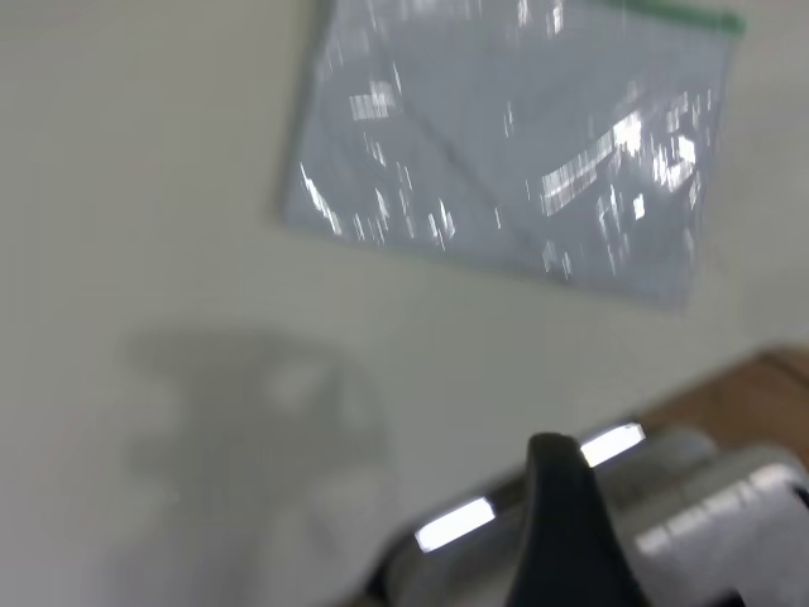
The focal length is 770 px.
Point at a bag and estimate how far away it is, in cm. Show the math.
Location: (507, 138)
Opposite edges: (303, 81), (709, 163)
Size in pixels = √((709 − 303)² + (163 − 81)²) = 414 px
Real size ≈ 30.9 cm
Depth = focal length × real size / size in pixels = 770 × 30.9 / 414 = 57.5 cm
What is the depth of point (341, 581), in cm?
53.2
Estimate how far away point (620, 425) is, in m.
0.577
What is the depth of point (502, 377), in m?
0.562
